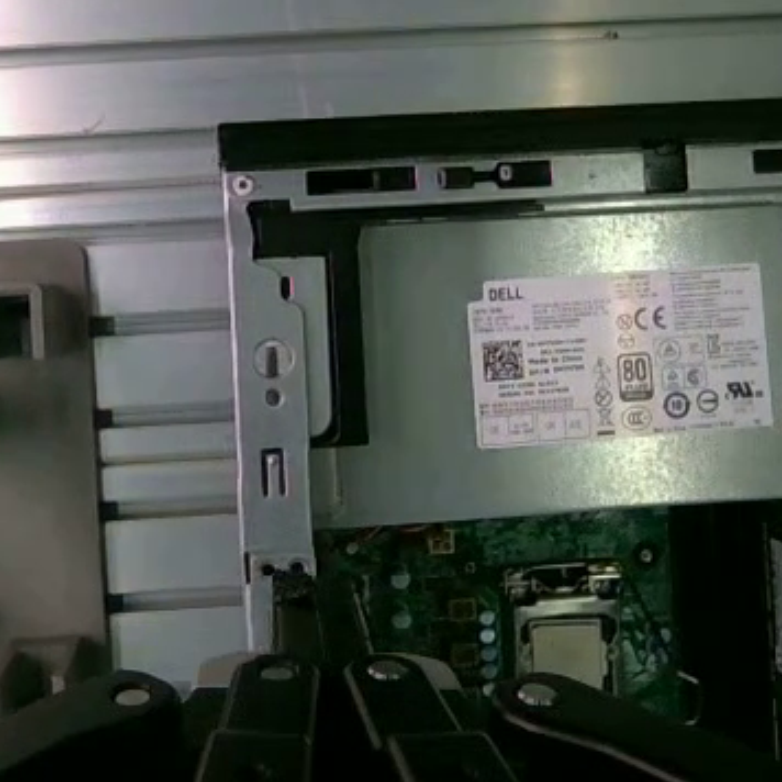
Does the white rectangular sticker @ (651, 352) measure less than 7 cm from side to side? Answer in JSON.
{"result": true}
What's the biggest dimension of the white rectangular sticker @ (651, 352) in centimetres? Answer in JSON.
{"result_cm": 7.6}
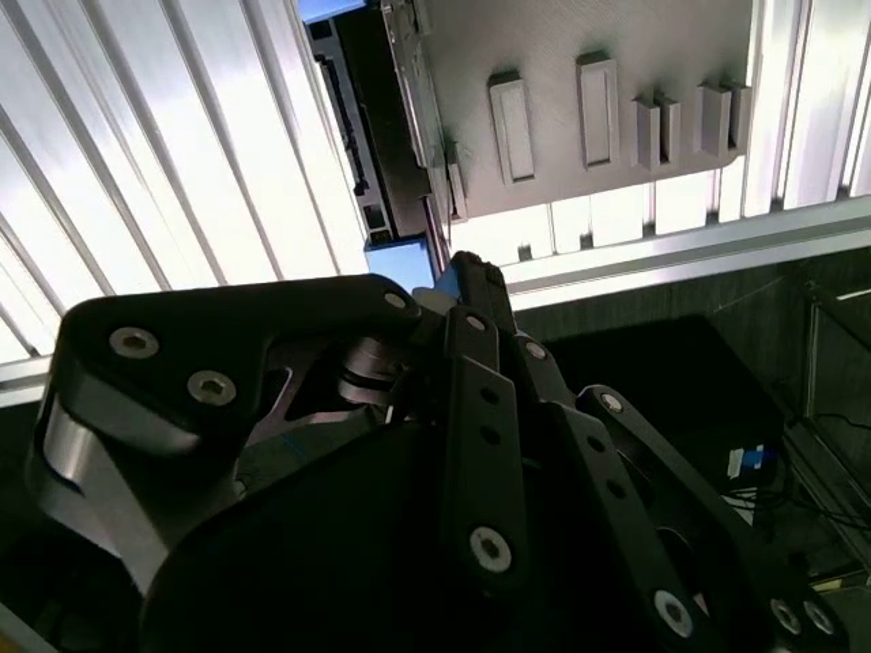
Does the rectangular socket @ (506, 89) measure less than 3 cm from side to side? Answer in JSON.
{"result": true}
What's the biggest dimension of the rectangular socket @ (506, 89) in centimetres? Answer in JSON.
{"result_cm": 5.6}
